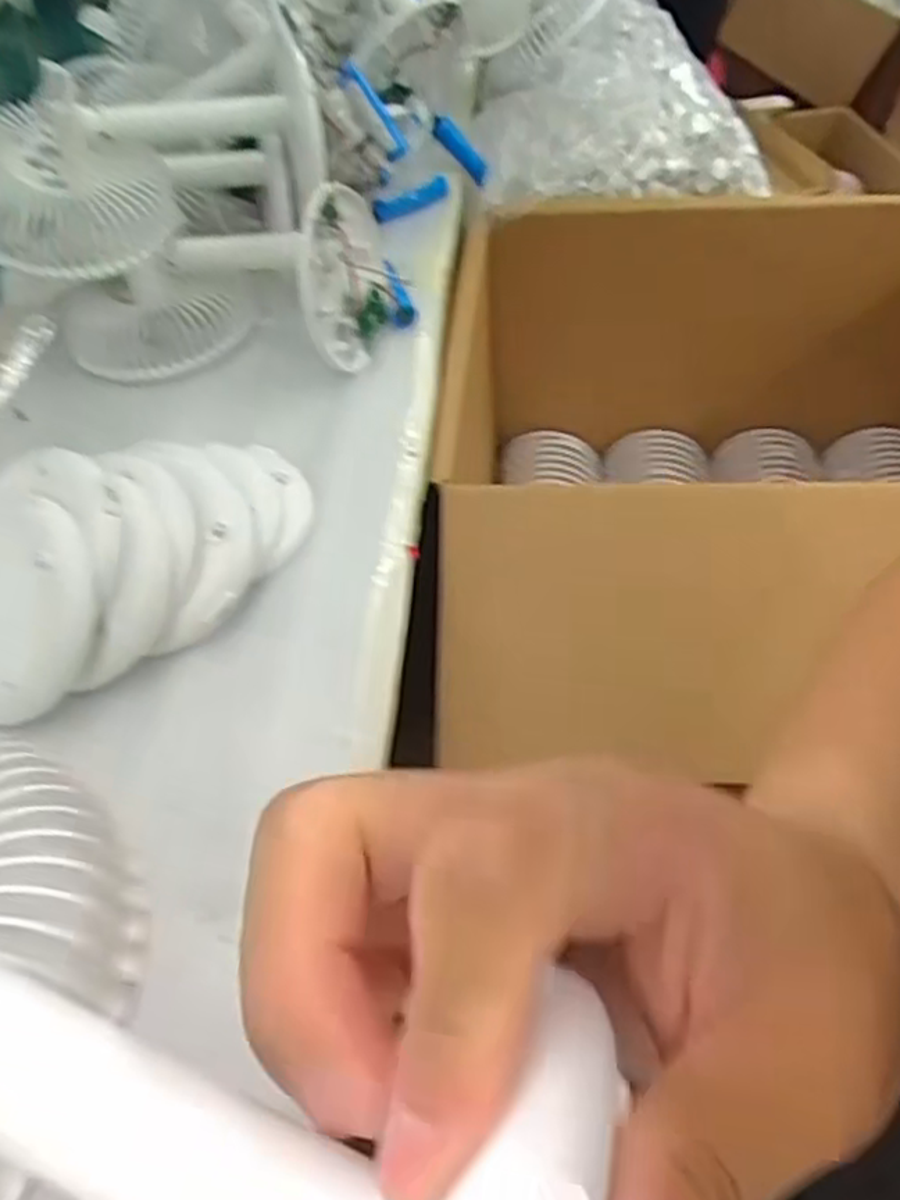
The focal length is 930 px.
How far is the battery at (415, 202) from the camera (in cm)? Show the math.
Edge pixels: (373, 215), (450, 185)
Actual size ≈ 6.5 cm
Apparent size = √((450 - 373)² + (215 - 185)²) = 83 px
Depth = focal length × actual size / apparent size = 930 × 6.5 / 83 = 72.8 cm
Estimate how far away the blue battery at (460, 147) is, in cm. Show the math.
Edge pixels: (433, 118), (486, 181)
Actual size ≈ 7.2 cm
Apparent size = √((486 - 433)² + (181 - 118)²) = 82 px
Depth = focal length × actual size / apparent size = 930 × 7.2 / 82 = 81.7 cm
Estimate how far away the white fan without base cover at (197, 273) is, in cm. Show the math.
Edge pixels: (65, 313), (390, 297)
Actual size ≈ 21.6 cm
Apparent size = √((390 - 65)² + (313 - 297)²) = 325 px
Depth = focal length × actual size / apparent size = 930 × 21.6 / 325 = 61.8 cm
